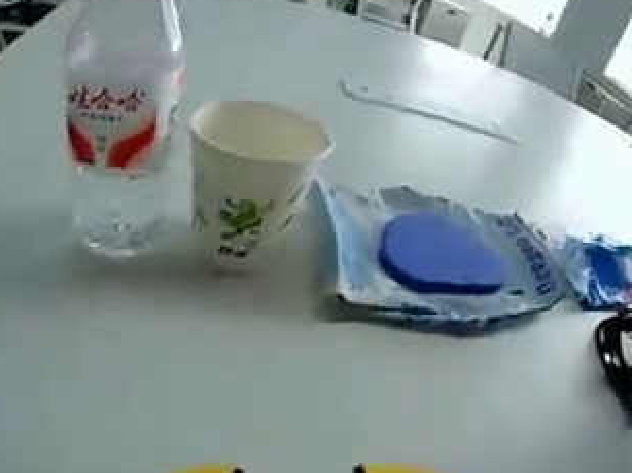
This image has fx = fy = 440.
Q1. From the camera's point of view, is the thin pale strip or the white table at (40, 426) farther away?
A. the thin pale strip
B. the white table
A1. A.

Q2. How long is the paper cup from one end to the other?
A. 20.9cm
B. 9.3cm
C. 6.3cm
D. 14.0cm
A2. B.

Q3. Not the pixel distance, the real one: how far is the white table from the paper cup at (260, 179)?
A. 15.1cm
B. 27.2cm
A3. A.

